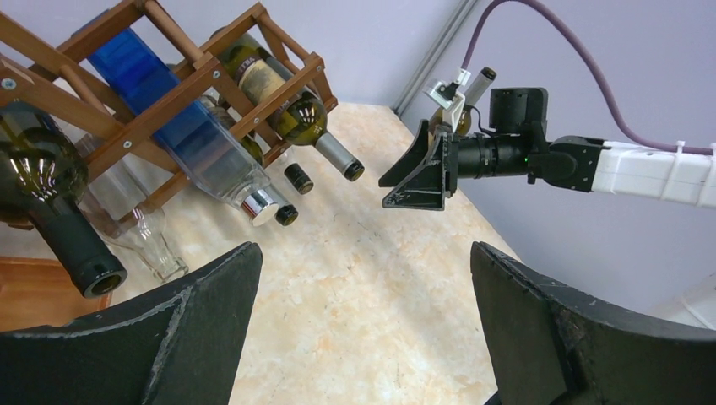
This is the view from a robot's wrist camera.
Q1. would 0.7 m of forward travel leave the gripper short of the wine bottle @ x=296, y=121
Write 1 for yes and 0 for no.
A1. 0

Q2. In the direction the fingers point, how far is the wine rack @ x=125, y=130 ahead of the jaws, in m? Number only.
A2. 0.178

Q3. I need to line up with the wine rack. How far sideways, in m?
A3. 0.216 to the left

Q4. Operator question: is the wine bottle @ x=296, y=121 on the right of the gripper? Write 1 for yes and 0 for no.
A4. 0

